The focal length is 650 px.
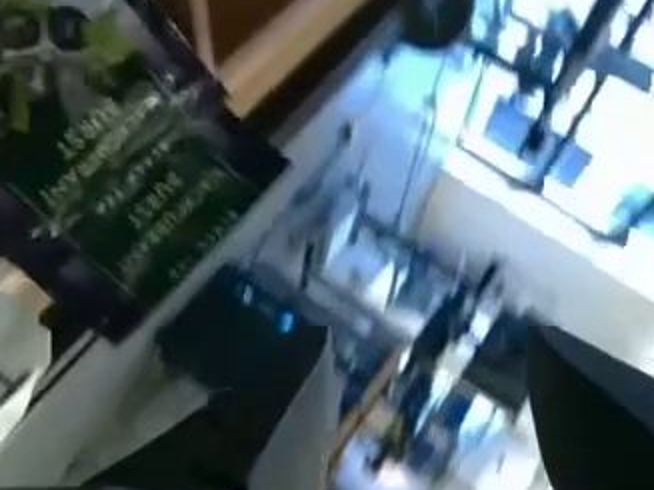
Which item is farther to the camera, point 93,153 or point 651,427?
point 93,153

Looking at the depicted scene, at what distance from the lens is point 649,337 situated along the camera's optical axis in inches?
130.84

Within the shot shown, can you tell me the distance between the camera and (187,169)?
16.1 centimetres

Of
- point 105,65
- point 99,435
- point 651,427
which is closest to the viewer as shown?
point 651,427

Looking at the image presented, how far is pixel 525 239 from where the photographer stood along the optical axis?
332.5cm

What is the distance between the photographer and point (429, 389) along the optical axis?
3056 millimetres

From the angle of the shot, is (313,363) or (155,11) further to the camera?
(155,11)

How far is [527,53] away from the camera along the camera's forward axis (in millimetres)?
2945

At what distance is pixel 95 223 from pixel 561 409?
10.7 centimetres

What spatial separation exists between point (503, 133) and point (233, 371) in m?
1.78

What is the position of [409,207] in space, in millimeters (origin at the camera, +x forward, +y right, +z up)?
(3494, 452, 206)

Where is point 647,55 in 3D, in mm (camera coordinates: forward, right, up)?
(2845, 1471, 873)

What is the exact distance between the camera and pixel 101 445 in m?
2.89

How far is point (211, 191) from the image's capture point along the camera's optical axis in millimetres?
167

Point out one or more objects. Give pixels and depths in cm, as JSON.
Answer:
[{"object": "dark green sachet", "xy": [71, 139], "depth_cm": 14.1}]

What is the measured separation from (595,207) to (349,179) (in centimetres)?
133.1

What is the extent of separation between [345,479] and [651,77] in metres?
2.38

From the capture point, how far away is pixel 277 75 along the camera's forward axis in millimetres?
323
